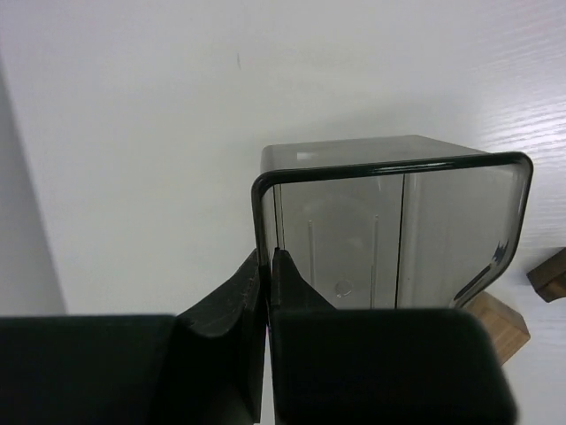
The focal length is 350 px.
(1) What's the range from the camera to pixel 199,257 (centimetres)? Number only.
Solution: 34.5
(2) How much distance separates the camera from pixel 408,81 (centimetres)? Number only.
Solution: 23.5
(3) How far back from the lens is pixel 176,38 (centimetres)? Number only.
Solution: 31.1
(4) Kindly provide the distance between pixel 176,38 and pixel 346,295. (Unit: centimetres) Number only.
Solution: 27.1
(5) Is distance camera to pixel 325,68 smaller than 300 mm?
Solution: yes
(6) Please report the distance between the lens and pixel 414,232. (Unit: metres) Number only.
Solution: 0.173
